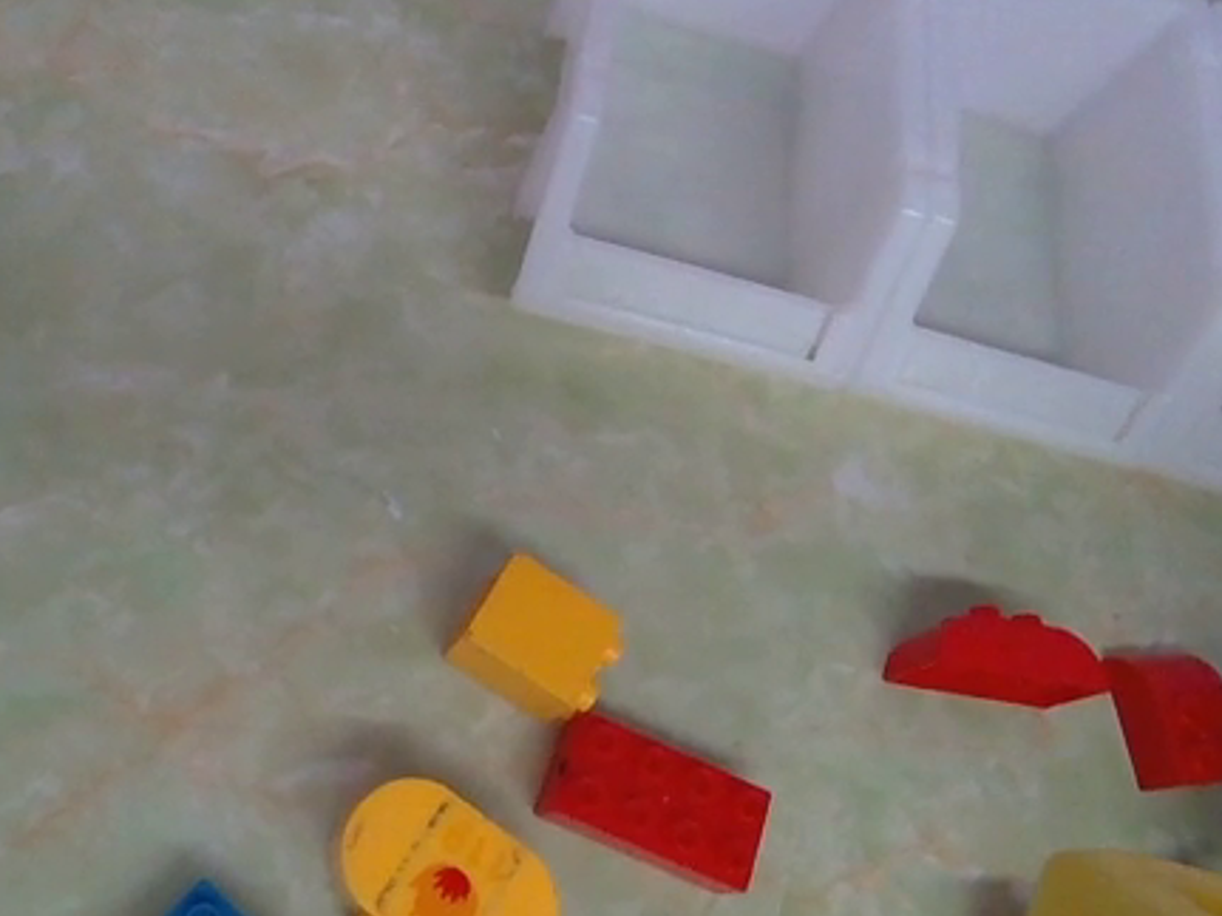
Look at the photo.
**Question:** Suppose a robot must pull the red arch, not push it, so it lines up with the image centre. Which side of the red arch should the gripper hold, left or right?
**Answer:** Left

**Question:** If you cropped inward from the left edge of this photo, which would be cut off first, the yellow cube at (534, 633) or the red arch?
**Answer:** The yellow cube

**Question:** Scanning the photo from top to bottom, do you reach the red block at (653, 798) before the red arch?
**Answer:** No

